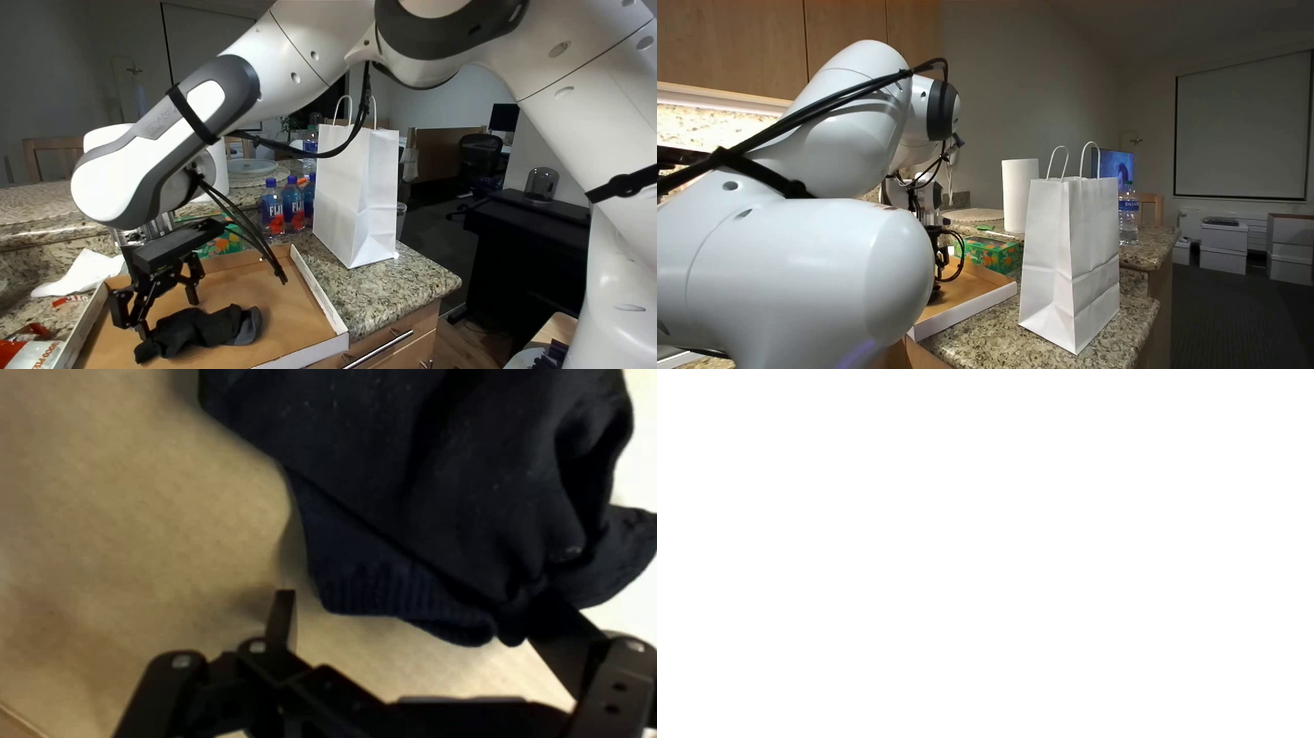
estimated depth of the ribbed navy cuff at pixel (387, 589): 15.3 cm.
range to pixel (361, 508): 15.3 cm.
direct distance pixel (524, 398)–the ribbed navy cuff at pixel (387, 589): 7.6 cm.
viewer distance to pixel (601, 519): 13.8 cm.
pixel (654, 635) depth value: 17.0 cm.
